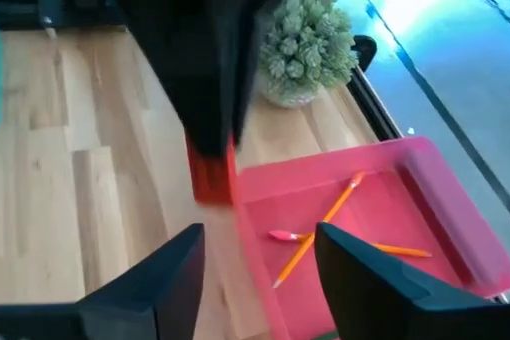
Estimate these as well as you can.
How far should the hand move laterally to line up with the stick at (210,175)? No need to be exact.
Approximately 2cm left.
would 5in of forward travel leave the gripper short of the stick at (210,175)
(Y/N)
N
